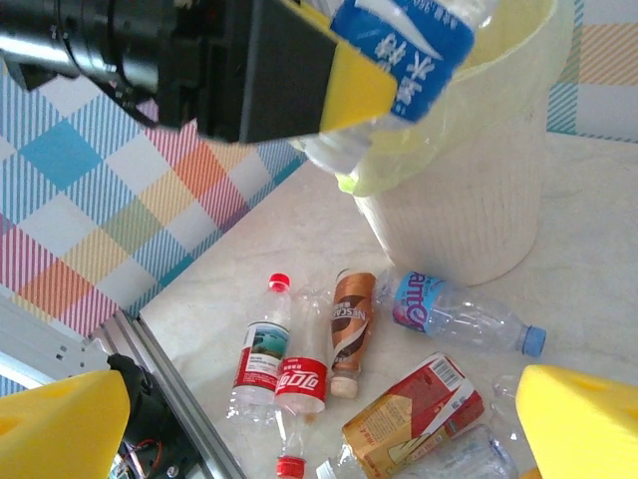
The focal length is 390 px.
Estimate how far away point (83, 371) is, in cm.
44.5
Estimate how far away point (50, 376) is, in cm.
40.5
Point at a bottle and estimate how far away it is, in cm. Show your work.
Location: (429, 304)
Endpoints: (377, 289), (543, 343)
Size in the image = √((543 − 377)² + (343 − 289)²) = 175 px
Actual size ≈ 19.3 cm
Depth = focal length × actual size ÷ size in the image = 390 × 19.3 ÷ 175 = 43.0 cm
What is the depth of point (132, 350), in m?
0.700
